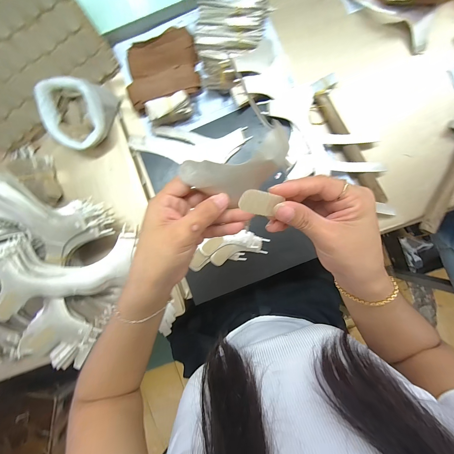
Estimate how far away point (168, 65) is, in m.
0.42
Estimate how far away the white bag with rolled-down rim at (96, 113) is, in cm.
42.7
